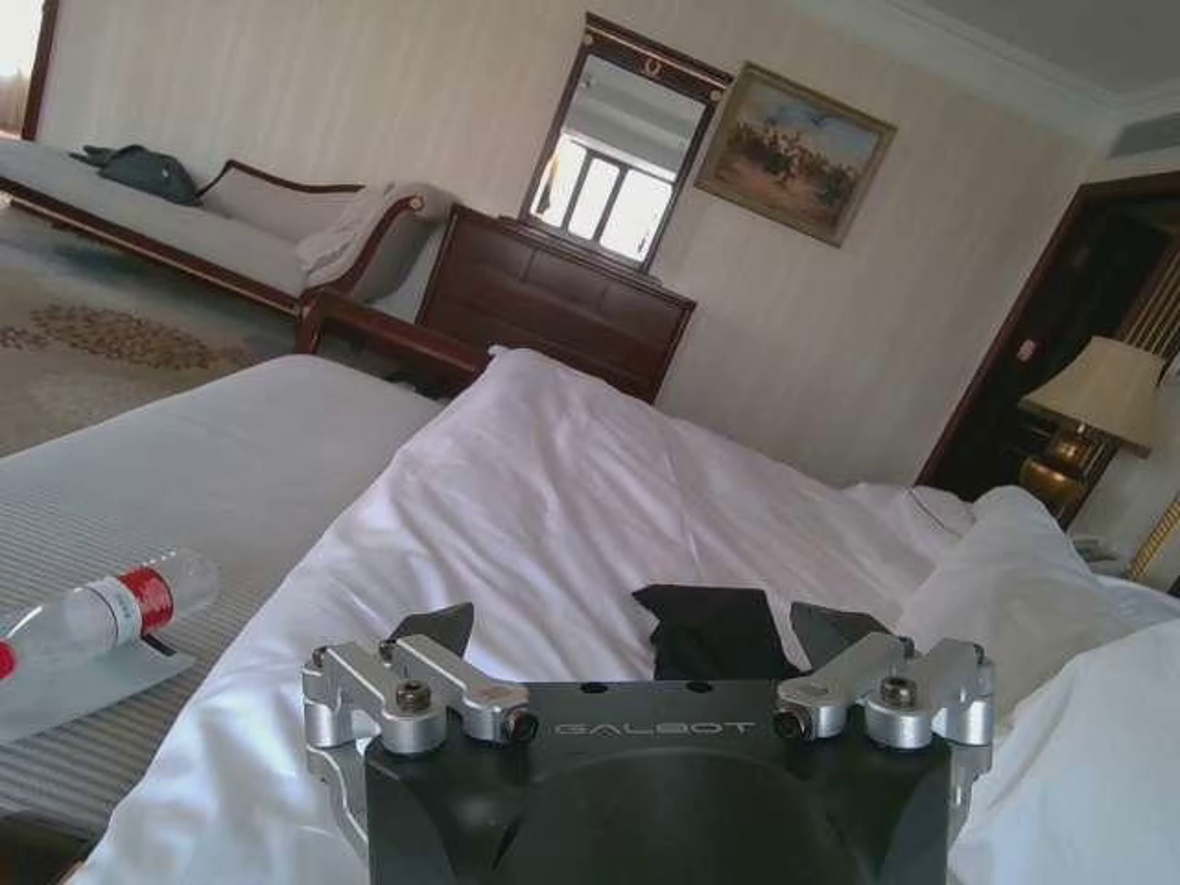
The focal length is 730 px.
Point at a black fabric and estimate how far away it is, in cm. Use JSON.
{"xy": [137, 166], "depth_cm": 324.7}
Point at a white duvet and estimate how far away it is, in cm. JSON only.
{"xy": [550, 496], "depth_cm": 94.6}
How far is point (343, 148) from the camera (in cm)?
350.4
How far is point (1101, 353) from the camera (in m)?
2.455
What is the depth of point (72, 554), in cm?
75.9
